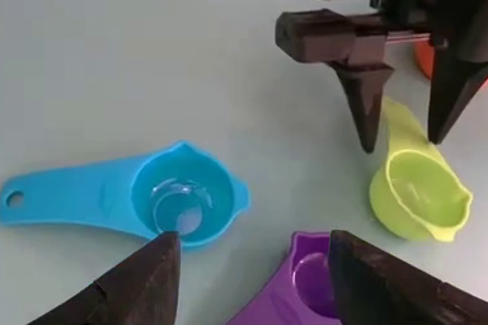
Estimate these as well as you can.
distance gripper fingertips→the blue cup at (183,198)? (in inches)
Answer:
Approximately 5.9 inches.
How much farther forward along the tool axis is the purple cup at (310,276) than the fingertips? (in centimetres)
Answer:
Approximately 12.6 centimetres.
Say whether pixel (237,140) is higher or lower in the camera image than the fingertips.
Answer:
Pixel (237,140) is higher in the camera image.
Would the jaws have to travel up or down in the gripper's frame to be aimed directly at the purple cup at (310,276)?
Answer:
You'd move down.
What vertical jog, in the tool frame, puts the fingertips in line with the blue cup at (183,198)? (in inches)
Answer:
Move the gripper 1.6 inches down.
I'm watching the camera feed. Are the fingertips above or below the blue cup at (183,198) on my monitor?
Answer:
The fingertips appear below the blue cup at (183,198) in the frame.
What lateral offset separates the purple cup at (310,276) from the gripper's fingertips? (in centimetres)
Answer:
From here, 4.1 centimetres right.
